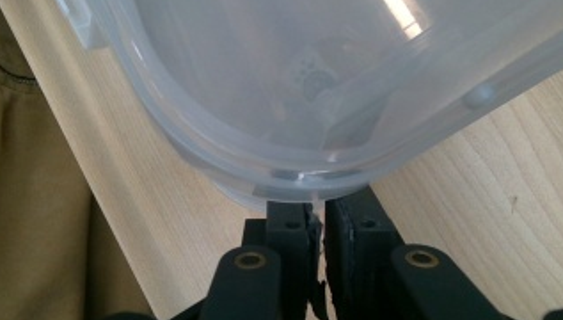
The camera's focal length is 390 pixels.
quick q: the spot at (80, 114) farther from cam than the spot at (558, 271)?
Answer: yes
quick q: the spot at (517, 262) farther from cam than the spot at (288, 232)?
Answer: yes
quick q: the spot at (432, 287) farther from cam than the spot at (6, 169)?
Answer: no
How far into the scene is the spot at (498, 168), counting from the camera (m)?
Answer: 0.222m
